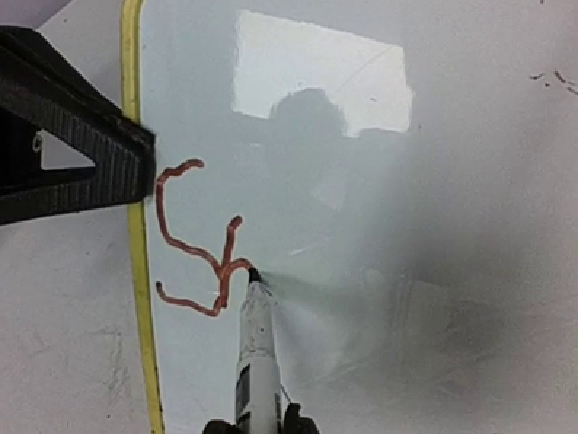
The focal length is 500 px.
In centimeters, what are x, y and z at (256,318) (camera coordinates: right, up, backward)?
(-0.8, -2.5, -12.2)

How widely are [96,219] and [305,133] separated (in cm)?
24.1

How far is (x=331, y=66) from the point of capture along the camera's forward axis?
11.7 cm

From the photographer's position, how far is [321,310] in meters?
0.144

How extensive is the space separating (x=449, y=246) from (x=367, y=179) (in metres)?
0.027

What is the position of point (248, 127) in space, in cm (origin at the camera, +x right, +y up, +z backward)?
(-1.1, 2.4, -13.0)

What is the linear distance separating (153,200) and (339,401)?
8.7 cm

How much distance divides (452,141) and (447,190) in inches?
0.48

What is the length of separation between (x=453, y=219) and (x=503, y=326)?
35 millimetres

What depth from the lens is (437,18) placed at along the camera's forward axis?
0.341ft

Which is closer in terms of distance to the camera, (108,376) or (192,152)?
(192,152)

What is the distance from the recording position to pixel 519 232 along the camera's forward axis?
4.58 inches

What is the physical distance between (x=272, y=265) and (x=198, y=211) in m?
0.027

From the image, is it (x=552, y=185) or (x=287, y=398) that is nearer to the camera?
(x=552, y=185)

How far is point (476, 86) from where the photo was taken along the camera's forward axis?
0.107 meters

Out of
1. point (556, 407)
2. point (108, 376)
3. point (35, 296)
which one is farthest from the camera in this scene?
point (35, 296)

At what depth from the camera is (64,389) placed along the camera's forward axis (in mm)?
258

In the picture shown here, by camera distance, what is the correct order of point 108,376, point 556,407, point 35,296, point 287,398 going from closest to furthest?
point 556,407, point 287,398, point 108,376, point 35,296

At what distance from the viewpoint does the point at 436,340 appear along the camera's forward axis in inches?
5.34

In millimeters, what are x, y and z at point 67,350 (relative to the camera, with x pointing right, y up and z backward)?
(-131, -81, -273)

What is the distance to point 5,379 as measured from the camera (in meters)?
0.265

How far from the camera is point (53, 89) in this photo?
0.128m

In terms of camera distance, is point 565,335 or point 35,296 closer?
point 565,335
